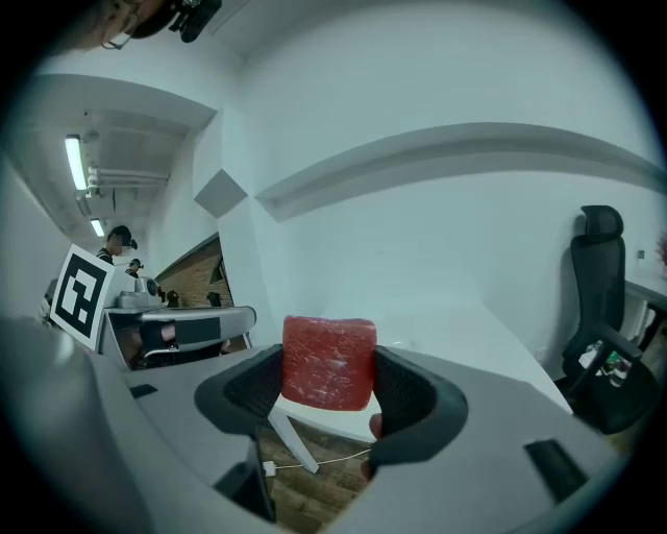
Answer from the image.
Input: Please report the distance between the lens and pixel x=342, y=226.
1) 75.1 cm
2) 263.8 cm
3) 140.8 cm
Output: 1
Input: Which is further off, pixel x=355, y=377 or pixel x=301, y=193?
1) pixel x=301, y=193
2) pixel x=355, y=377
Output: 1
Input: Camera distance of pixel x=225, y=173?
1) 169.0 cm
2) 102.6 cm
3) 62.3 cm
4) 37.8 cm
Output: 3
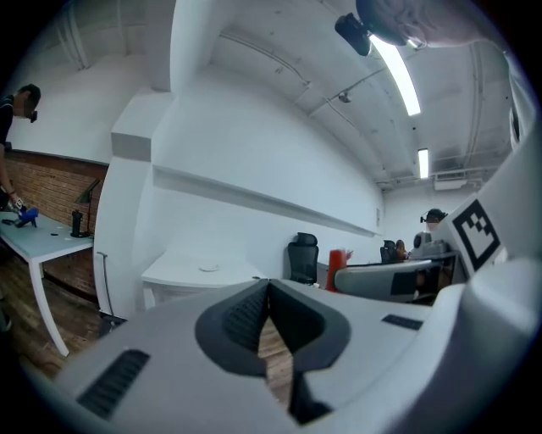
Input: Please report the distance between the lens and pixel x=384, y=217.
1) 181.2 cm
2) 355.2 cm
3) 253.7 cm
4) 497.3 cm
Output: 2
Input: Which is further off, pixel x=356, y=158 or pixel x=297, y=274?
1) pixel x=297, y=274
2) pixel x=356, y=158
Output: 2
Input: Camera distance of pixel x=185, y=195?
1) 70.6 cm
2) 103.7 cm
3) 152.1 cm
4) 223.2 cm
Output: 2
